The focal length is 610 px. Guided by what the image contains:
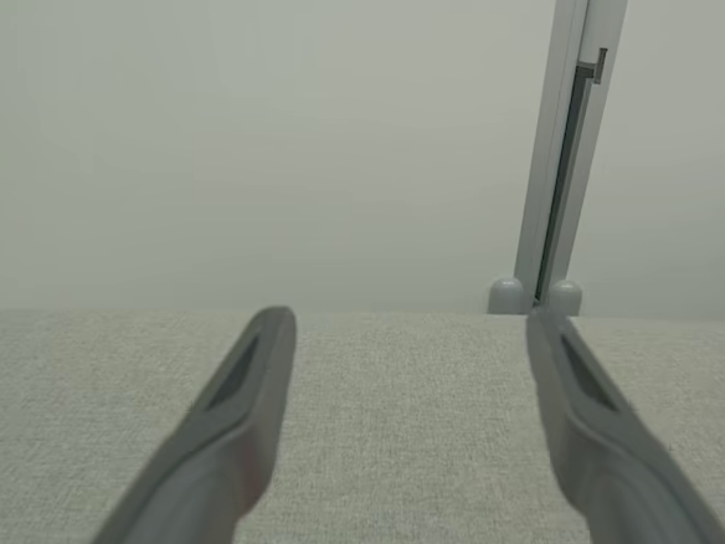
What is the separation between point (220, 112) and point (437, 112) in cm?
22.0

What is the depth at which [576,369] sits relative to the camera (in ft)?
0.287

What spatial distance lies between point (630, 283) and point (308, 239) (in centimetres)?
38.0

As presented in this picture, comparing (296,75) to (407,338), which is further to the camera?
(296,75)

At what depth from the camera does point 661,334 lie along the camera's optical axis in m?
0.382

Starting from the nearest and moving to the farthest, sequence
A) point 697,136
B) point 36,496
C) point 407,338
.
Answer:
point 36,496 → point 407,338 → point 697,136

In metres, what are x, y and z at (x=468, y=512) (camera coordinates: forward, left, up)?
(0.243, -0.044, -0.099)

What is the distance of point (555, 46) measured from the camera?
581 mm

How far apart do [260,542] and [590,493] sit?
191 millimetres

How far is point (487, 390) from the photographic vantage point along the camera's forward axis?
0.318 meters

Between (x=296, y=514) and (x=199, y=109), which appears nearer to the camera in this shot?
(x=296, y=514)

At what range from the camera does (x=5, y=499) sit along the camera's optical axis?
0.262 m

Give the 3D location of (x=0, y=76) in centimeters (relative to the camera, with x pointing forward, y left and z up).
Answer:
(63.6, 35.6, 19.3)

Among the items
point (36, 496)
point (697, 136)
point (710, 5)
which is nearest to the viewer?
point (36, 496)

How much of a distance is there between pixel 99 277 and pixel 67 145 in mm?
156

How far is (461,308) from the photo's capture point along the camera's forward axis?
722mm

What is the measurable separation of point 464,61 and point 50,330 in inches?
16.93

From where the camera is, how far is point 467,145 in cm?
63.2

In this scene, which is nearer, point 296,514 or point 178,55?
point 296,514

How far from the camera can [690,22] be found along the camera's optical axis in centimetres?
55.6

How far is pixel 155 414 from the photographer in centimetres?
30.9

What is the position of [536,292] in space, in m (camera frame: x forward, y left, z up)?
(0.719, -0.212, -0.026)

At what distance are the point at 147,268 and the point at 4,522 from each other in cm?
49.7
